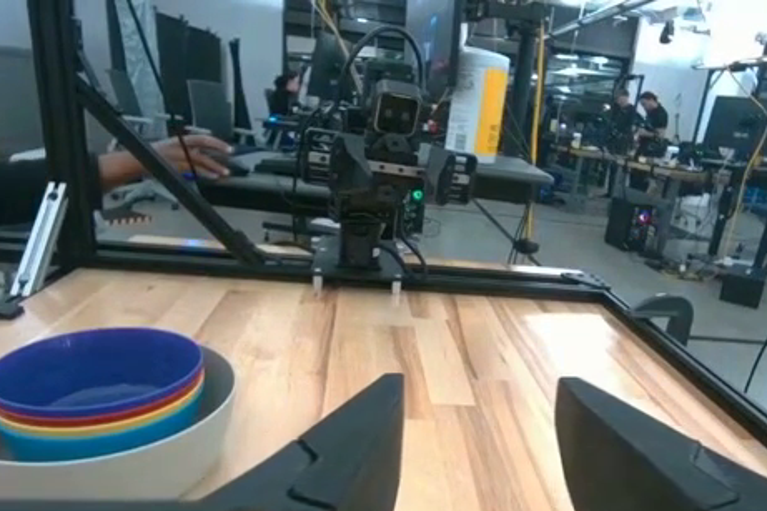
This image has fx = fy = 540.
The tool-frame vertical offset from the gripper line to the pale grey bowl @ column 95, row 476 comes out to one hundred twenty-six millimetres down.
In the photo, the pale grey bowl @ column 95, row 476 is found to the left of the gripper.
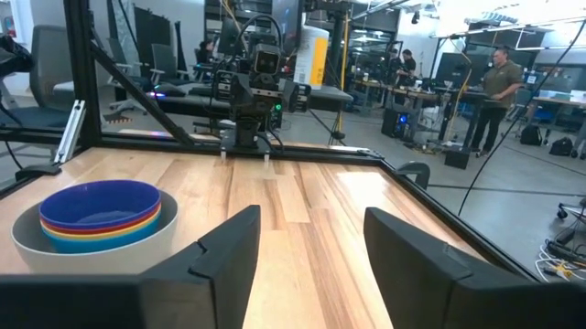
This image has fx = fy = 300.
In the photo, the dark blue bowl @ column 99, row 203 is found to the left of the gripper.
